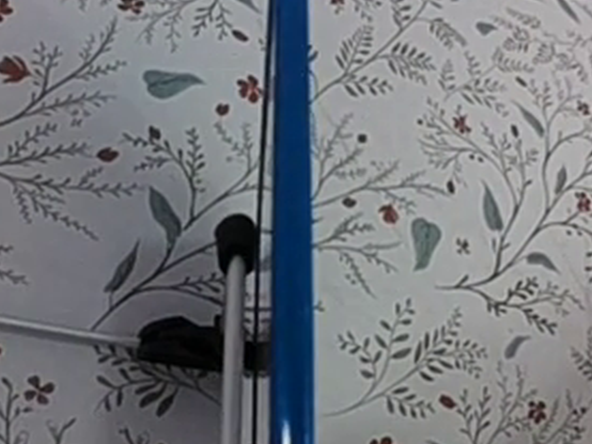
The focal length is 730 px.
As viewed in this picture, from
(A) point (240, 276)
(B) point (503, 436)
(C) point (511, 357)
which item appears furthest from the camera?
(C) point (511, 357)

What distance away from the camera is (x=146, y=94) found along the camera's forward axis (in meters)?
0.36

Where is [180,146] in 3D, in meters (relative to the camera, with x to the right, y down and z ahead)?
(-0.057, -0.037, 0.354)

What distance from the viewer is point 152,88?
0.36m

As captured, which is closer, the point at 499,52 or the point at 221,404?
the point at 221,404

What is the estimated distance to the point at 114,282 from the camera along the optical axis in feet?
1.01

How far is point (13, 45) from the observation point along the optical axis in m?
0.34

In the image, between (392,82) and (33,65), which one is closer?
(33,65)

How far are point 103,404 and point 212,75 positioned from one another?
0.18 meters

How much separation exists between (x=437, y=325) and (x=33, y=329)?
20.3 cm

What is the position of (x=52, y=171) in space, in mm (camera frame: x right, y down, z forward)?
(-111, -23, 318)

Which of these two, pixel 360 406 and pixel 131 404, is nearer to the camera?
pixel 131 404

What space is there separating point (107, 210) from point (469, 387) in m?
0.20

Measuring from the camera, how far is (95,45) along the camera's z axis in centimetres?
35.6

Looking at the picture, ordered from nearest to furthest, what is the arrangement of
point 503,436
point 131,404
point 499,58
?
point 131,404
point 503,436
point 499,58

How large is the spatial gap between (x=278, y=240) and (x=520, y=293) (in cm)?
34.1

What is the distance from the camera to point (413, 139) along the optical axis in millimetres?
425

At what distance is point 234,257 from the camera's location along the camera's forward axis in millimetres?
331

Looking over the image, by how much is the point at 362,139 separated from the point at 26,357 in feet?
0.72

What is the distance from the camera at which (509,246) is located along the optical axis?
0.42 m

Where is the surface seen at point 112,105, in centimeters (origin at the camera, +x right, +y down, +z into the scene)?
(-9.0, -5.7, 34.7)

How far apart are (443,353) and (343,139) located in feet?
0.42

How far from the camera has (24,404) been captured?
10.65 inches
